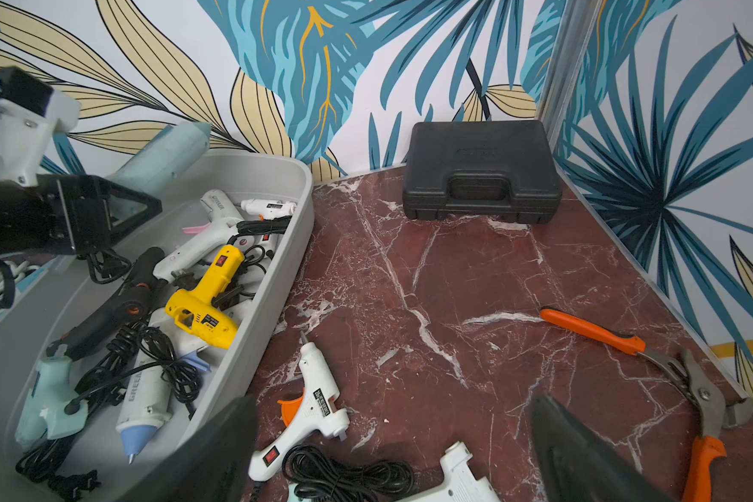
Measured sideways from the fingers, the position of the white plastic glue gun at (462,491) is 6.5 cm to the right.
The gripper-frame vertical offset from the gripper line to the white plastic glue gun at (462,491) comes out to 22.1 cm down.
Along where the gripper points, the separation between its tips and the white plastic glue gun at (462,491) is 8.2 cm.
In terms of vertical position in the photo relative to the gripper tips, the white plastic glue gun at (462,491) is further down.
